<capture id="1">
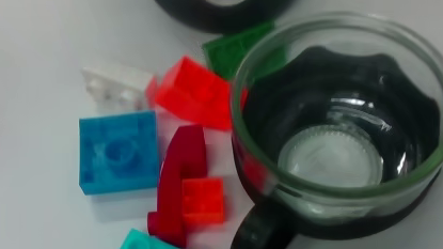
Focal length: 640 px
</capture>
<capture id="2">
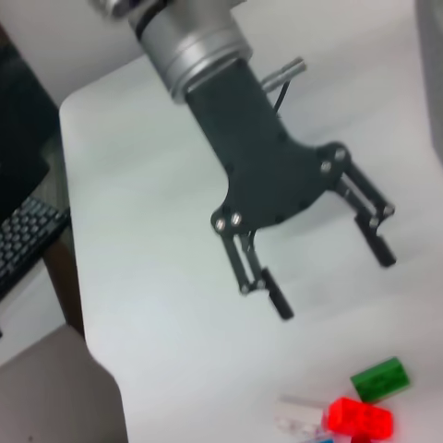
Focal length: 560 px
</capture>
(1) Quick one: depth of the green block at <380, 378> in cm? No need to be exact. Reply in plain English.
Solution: From the viewpoint of this photo, the green block at <380, 378> is 35 centimetres away.
